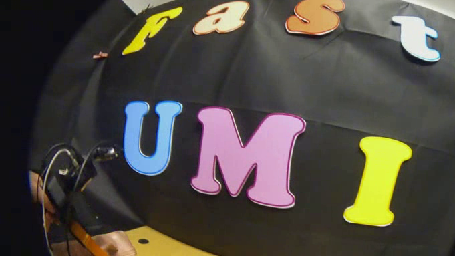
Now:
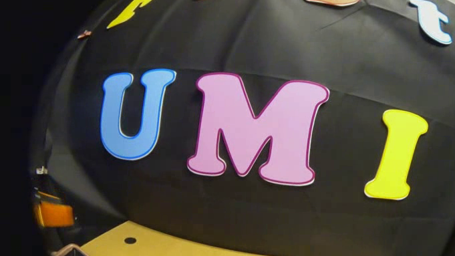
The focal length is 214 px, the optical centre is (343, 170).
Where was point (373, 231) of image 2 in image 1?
[355, 255]
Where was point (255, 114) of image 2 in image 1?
[243, 144]
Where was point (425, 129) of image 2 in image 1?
[408, 155]
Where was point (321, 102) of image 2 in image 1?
[298, 133]
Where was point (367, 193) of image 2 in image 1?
[347, 218]
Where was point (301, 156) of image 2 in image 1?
[282, 182]
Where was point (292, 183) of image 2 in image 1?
[276, 205]
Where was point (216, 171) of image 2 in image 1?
[213, 190]
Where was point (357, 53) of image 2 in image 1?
[335, 82]
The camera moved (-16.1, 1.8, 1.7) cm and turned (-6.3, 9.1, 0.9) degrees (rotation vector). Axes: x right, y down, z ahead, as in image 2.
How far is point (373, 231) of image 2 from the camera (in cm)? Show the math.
Same point in image 1: (355, 255)
Lens distortion: too large to triangulate
Depth ≈ 67.3 cm
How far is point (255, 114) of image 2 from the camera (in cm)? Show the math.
Same point in image 1: (243, 144)
Lens distortion: too large to triangulate
Depth ≈ 50.4 cm
